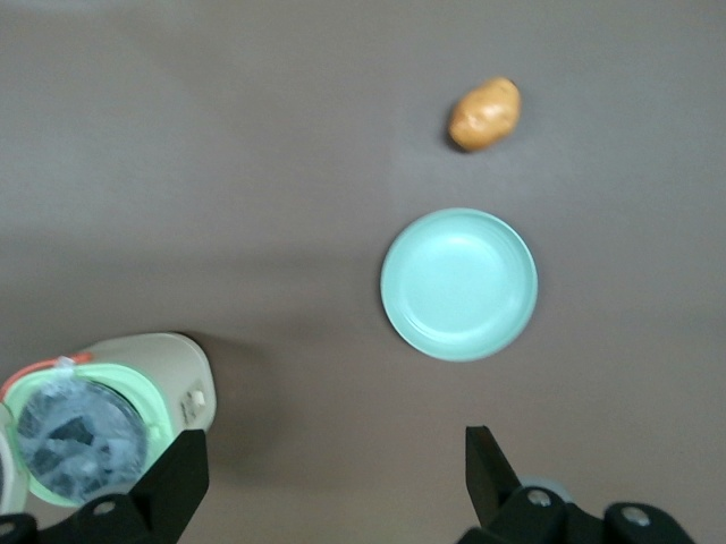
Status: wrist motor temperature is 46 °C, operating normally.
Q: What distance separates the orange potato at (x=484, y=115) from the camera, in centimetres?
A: Approximately 50.1 centimeters.
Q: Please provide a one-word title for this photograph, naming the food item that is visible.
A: Potato
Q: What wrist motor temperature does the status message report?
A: 46 °C
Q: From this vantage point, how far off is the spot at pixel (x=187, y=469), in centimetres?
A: Roughly 12.3 centimeters from the viewpoint.
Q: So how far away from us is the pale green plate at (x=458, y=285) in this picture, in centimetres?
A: Roughly 57.8 centimeters from the viewpoint.
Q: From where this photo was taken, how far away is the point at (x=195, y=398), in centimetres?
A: Looks like 54.2 centimeters.
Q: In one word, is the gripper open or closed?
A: Open
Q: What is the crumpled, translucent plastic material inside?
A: It is inside the rounded white appliance with the green rim.
